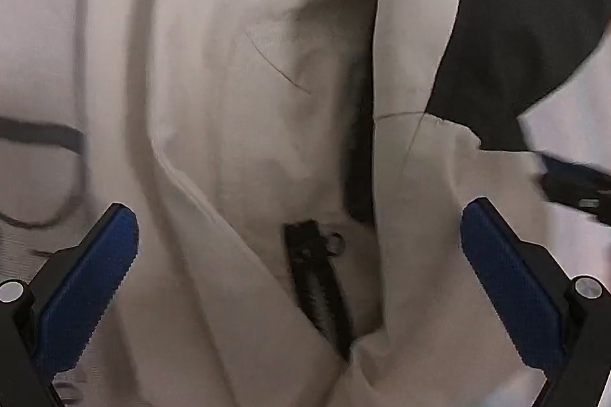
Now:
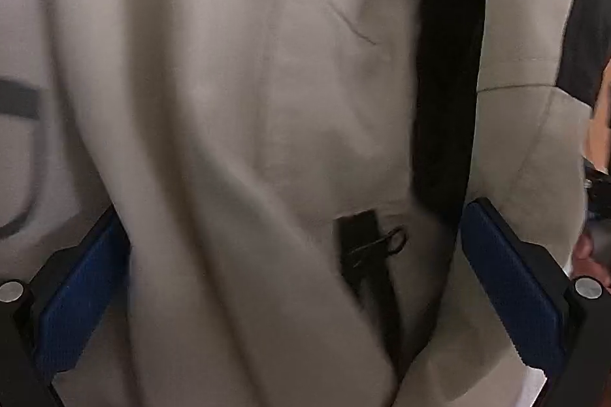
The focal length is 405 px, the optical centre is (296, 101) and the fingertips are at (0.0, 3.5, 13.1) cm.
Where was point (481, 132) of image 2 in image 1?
[376, 155]
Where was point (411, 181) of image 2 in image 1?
[341, 197]
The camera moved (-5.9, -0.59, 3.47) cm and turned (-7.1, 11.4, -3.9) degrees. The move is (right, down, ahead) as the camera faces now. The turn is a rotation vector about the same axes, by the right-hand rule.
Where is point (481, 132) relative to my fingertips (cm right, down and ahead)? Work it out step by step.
Match in image 1: (376, 155)
Lens distortion: significant, but it mostly cancels in the depth
Corrected for the turn = (376, 155) rotated by (7.1, -11.4, 3.9) degrees = (292, 106)
Parallax in x = 292 − 481 = -189 px
Pixels from centre = 292 − 296 = -4 px
Depth = (focal length × move right − pixels from centre × move ahead) ÷ parallax = (405 × (-5.9) − (-4) × 3.47) ÷ (-189) = (-2389.5 − (-13.88)) ÷ (-189) = -2375.62 ÷ (-189) = 12.6 cm
Right of the camera ≈ 6.2 cm
Down from the camera ≈ 1.0 cm
Offset = (right, down, depth) − fingertips = (6.2, 1.0, 12.6) − (0.0, 3.5, 13.1) = (6.2, -2.5, -0.5) cm
Between the fingers? no
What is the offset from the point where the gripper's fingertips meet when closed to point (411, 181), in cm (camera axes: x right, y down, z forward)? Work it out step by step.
Match in image 1: (341, 197)
Lens distortion: small
Corrected for the turn = (341, 197) rotated by (7.1, -11.4, 3.9) degrees = (255, 145)
Parallax in x = 255 − 411 = -156 px
Pixels from centre = 255 − 296 = -41 px
Depth = (focal length × move right − pixels from centre × move ahead) ÷ parallax = (405 × (-5.9) − (-41) × 3.47) ÷ (-156) = (-2389.5 − (-142.27)) ÷ (-156) = -2247.23 ÷ (-156) = 14.4 cm
Right of the camera ≈ 4.2 cm
Down from the camera ≈ 3.0 cm
Offset = (right, down, depth) − fingertips = (4.2, 3.0, 14.4) − (0.0, 3.5, 13.1) = (4.2, -0.5, 1.3) cm
Between the fingers? maybe
